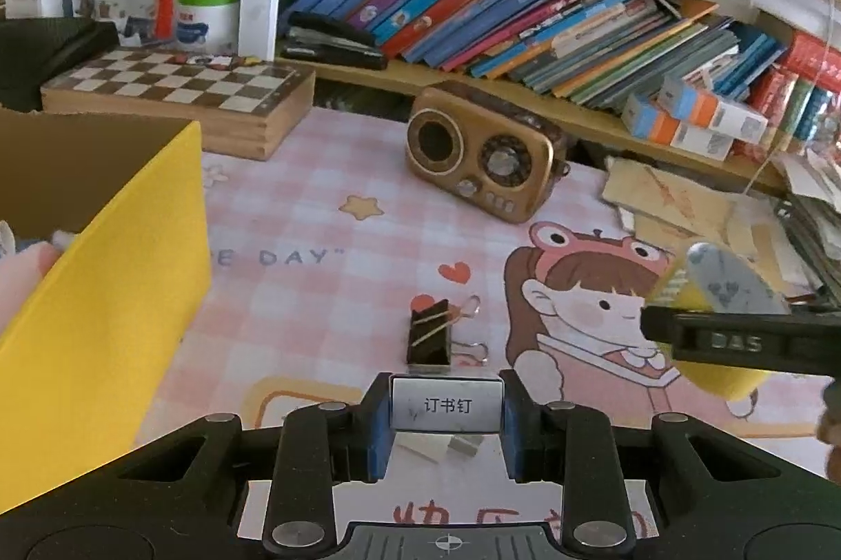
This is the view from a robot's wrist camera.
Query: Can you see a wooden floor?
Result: no
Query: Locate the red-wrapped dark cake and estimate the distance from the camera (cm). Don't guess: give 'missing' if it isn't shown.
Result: missing
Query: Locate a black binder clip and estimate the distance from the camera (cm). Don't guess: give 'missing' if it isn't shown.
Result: (429, 339), 31.2 cm
